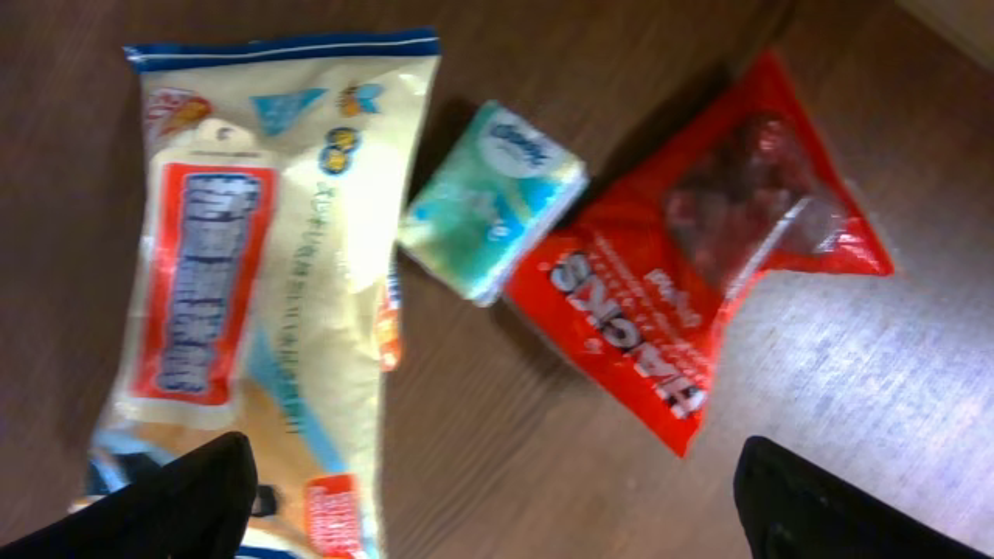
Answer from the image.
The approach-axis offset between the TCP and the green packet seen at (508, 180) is 5.4 in.
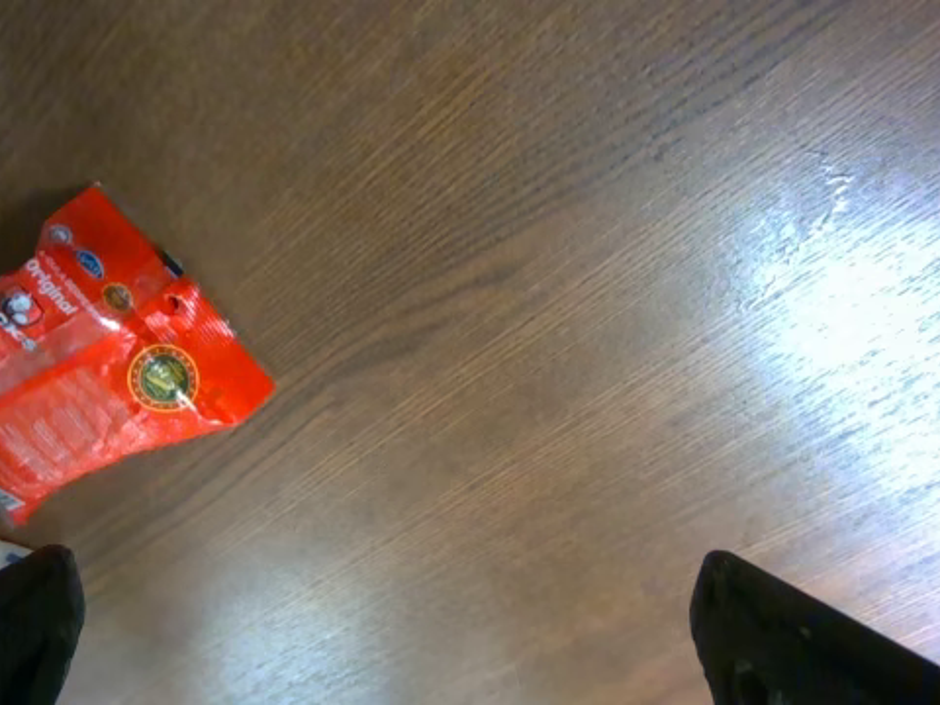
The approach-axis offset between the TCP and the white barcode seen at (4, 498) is 6.5 in.
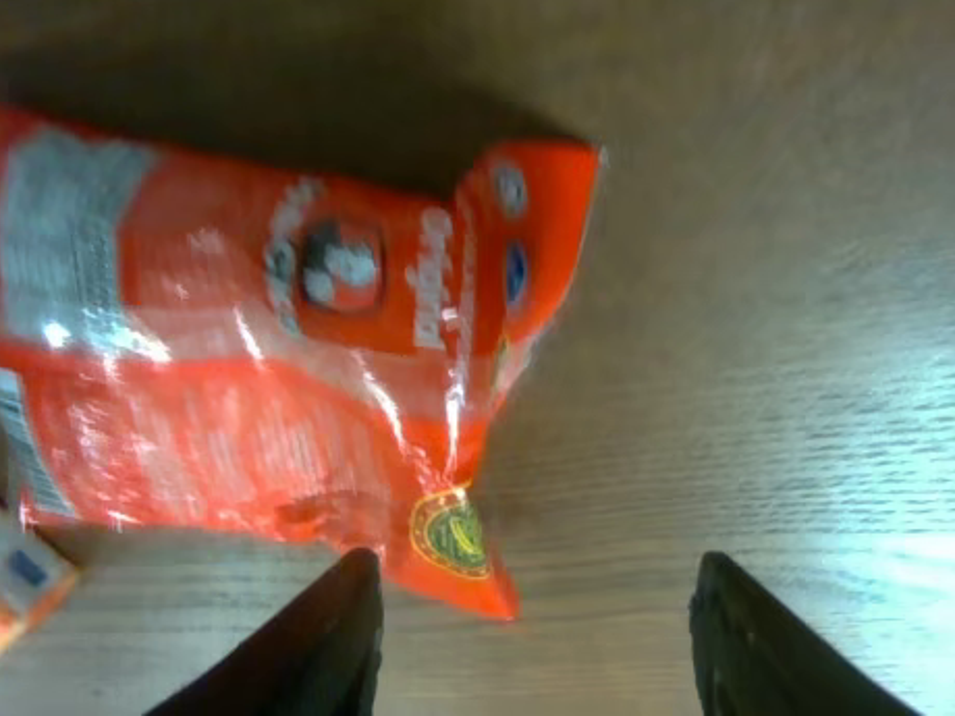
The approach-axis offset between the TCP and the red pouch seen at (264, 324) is 1.8 in.
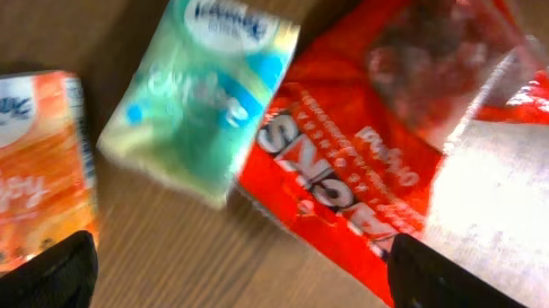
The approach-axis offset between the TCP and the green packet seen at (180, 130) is 2.1 in.
